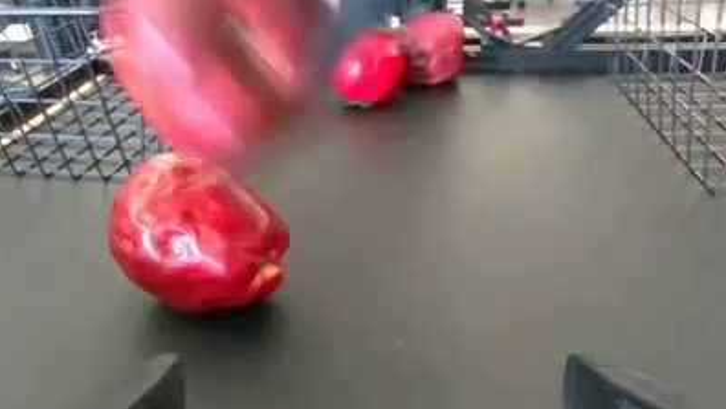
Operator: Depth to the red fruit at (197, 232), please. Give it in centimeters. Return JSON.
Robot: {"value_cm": 26.6}
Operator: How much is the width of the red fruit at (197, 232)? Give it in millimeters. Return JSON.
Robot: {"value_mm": 87}
